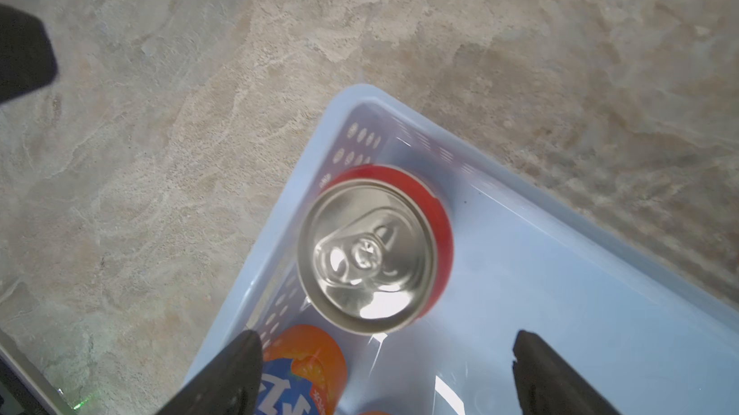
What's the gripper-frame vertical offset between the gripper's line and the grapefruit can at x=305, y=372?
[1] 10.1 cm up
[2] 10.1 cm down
2
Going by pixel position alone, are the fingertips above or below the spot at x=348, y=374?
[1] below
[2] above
2
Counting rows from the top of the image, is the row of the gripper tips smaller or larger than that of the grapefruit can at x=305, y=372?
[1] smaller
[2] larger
1
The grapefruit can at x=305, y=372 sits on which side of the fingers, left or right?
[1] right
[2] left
2
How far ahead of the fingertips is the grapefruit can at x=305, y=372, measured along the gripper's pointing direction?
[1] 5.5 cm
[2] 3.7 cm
1
